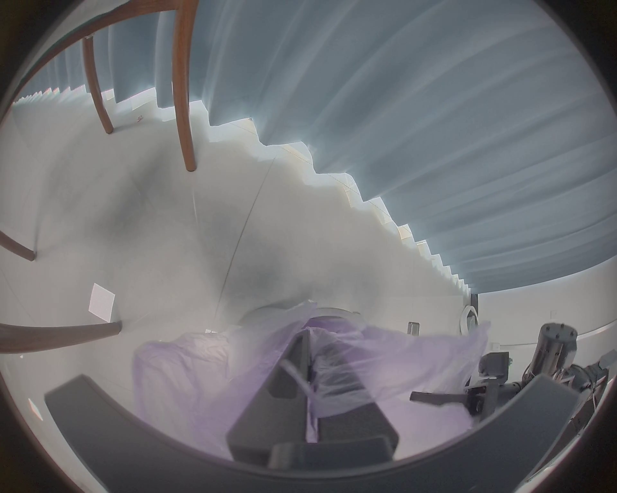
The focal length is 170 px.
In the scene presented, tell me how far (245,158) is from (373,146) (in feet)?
1.302

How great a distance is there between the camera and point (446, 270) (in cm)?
102.7

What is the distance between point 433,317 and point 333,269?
80.1 centimetres

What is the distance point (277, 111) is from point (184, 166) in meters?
0.282

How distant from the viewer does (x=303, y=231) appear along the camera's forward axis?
0.494 metres

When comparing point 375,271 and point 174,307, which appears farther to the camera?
point 375,271

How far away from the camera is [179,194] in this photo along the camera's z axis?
1.111 ft

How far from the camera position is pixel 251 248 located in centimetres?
40.8

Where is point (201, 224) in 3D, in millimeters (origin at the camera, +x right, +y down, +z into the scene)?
(-258, -54, 356)

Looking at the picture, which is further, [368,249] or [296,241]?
[368,249]

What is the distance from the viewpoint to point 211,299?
0.335 metres

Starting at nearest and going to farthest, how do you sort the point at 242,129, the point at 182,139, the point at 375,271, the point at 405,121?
the point at 182,139 < the point at 405,121 < the point at 242,129 < the point at 375,271

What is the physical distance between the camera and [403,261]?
0.728 meters

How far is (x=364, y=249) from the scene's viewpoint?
0.609m

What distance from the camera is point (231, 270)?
373 millimetres

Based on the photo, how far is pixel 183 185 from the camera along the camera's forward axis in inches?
13.68

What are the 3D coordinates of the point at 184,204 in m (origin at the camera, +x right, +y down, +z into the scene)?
(-0.303, -0.104, 0.343)

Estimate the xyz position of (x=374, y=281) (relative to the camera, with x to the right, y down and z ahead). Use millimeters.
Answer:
(249, 128, 598)

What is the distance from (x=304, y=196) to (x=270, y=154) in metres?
0.183

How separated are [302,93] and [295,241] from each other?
382 millimetres

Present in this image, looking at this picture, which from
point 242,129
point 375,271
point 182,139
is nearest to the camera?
point 182,139

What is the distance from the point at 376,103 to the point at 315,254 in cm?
42.9

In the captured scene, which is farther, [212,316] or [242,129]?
[242,129]
